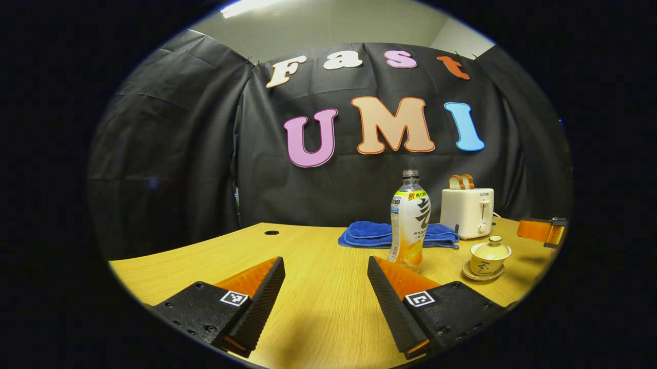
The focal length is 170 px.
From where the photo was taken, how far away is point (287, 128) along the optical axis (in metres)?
0.873

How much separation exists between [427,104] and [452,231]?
28.20 inches

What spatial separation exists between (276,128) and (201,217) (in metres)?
0.699

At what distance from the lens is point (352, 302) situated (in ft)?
0.643

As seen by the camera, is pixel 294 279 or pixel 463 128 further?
pixel 463 128

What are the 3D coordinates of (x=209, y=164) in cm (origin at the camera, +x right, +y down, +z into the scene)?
(-63.2, -13.5, 69.5)

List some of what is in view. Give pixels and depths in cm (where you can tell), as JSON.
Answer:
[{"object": "water bottle", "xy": [409, 220]}, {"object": "wooden table", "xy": [308, 286], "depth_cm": 24.8}]

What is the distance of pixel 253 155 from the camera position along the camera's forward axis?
0.850m

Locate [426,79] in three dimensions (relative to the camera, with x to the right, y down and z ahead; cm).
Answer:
(57.1, -71.6, 62.9)

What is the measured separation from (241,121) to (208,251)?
86.2cm

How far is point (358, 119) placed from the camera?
28.80 inches

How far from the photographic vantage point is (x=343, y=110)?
29.67 inches

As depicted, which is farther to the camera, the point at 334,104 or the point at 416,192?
the point at 334,104

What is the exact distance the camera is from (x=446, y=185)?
64.7 cm

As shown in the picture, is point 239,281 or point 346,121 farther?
point 346,121

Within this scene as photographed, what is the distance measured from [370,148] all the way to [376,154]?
0.039 meters

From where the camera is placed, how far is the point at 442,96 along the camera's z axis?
2.020 feet

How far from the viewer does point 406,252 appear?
239 mm
